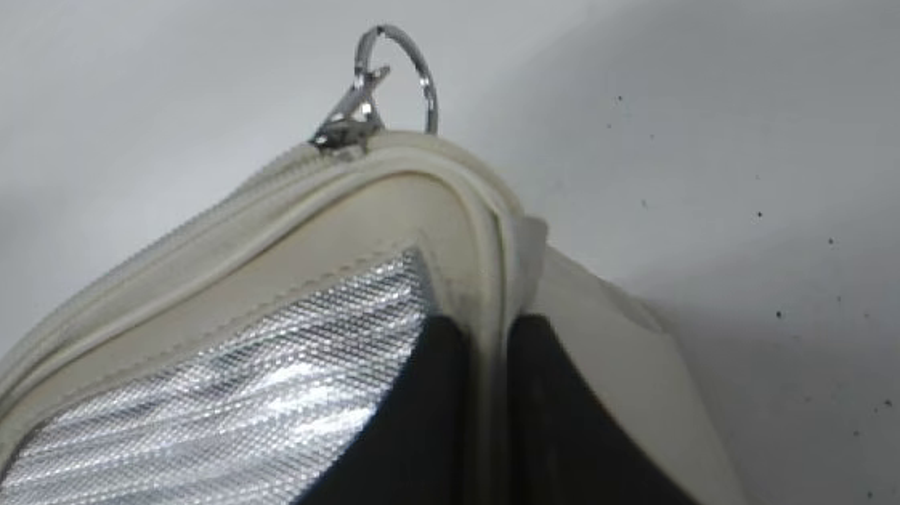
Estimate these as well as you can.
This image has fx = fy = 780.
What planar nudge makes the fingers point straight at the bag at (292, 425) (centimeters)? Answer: The move is 3.4 centimetres left and 1.4 centimetres down.
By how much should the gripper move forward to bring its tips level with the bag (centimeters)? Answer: 1.0 centimetres along the approach axis.
